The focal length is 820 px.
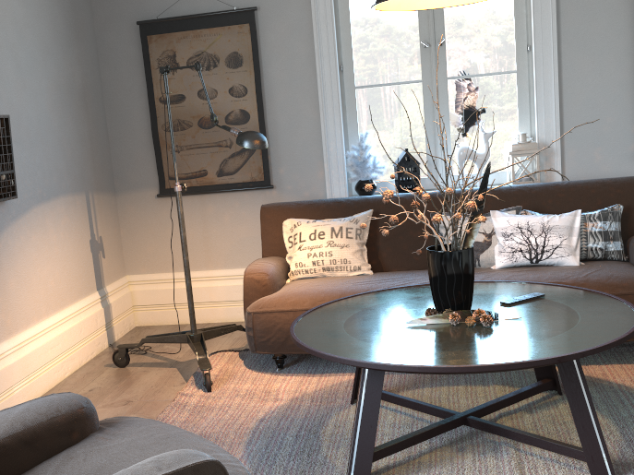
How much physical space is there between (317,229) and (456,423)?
1.65 m

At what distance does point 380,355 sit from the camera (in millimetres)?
2742

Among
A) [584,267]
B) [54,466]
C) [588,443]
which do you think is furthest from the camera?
[584,267]

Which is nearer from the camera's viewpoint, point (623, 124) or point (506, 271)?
point (506, 271)

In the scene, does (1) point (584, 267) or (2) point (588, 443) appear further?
(1) point (584, 267)

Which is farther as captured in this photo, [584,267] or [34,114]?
[34,114]

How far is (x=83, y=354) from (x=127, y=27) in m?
2.14

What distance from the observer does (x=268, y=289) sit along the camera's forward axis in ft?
13.9

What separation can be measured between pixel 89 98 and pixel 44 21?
64 centimetres

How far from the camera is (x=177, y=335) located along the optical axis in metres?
4.41

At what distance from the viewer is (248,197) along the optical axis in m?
5.37

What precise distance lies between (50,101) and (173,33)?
1000 millimetres

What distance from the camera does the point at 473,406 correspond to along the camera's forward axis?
354cm

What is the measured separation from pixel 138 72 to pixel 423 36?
6.01 feet

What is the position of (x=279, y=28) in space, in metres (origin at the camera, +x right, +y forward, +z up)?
(-0.24, 5.18, 1.31)

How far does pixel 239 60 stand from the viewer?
5.20m

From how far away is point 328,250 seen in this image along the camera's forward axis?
14.7ft

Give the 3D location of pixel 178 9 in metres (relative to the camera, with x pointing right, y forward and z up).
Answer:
(-0.89, 5.24, 1.45)

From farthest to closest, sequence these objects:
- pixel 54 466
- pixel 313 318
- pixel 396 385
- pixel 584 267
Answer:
pixel 584 267 > pixel 396 385 > pixel 313 318 > pixel 54 466

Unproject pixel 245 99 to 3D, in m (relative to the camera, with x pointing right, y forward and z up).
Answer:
(-0.46, 5.23, 0.88)

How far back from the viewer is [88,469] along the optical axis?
2.13 m

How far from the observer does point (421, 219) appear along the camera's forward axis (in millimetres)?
3193

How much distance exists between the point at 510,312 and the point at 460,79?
2319mm
